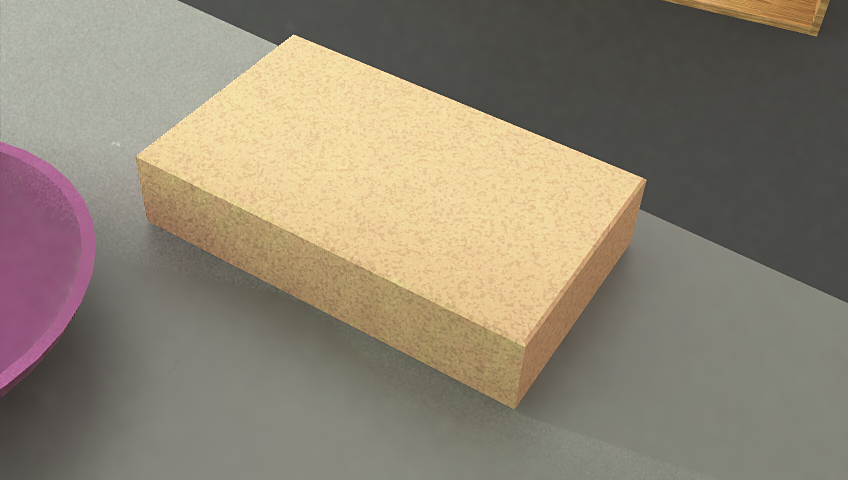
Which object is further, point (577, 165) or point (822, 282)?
point (822, 282)

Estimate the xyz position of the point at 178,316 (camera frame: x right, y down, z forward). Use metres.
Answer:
(-0.057, 0.018, 0.251)

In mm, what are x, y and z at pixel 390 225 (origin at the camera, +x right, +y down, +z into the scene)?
(-8, -3, 243)

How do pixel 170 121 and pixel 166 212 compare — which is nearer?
pixel 166 212

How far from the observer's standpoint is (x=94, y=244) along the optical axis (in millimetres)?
235

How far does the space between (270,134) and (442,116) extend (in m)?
0.04

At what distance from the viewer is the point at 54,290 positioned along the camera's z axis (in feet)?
0.79

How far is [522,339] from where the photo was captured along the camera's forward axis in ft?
0.73

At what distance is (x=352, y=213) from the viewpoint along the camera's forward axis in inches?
9.67

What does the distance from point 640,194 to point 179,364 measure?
0.12 metres

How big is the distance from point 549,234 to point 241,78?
93mm

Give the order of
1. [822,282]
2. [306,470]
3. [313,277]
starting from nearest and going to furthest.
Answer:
[306,470], [313,277], [822,282]

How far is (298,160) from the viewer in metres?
0.26

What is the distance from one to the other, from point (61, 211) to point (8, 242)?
0.062 ft

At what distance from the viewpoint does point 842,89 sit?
193.4cm

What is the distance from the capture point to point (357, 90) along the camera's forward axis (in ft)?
0.91

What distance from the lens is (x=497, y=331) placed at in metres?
0.22

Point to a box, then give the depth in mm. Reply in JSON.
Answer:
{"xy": [396, 211], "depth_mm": 247}
